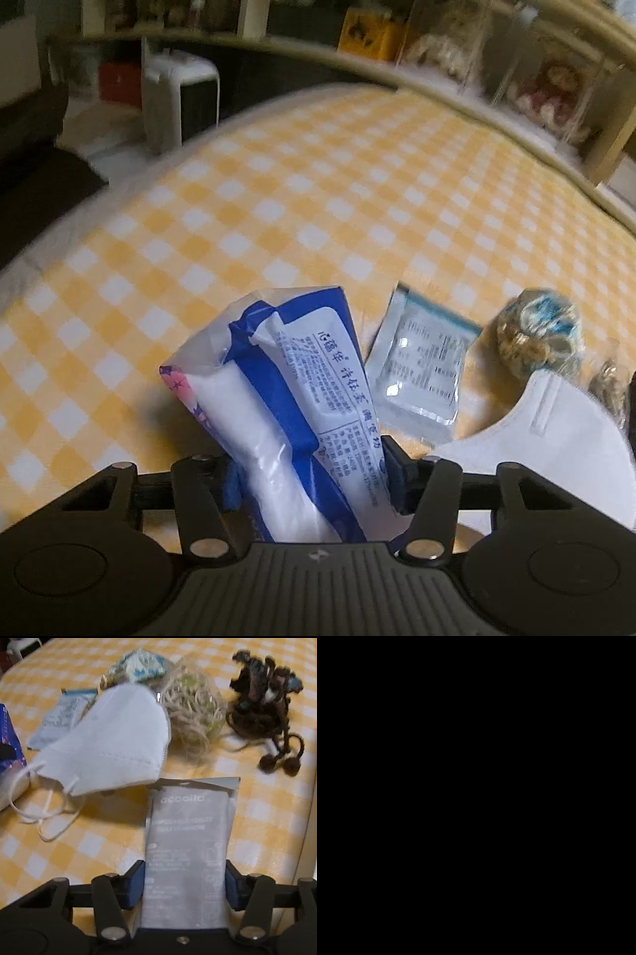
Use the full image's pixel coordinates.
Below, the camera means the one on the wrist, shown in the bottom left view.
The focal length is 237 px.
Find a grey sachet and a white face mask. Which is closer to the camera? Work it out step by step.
Grey sachet: at (188, 840), depth ≈ 13.5 cm
White face mask: at (113, 745), depth ≈ 17.3 cm
Compare the depths: 13.5 < 17.3
Closer to the camera: grey sachet
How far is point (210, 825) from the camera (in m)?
0.136
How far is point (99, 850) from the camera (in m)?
0.185
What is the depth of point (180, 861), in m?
0.132
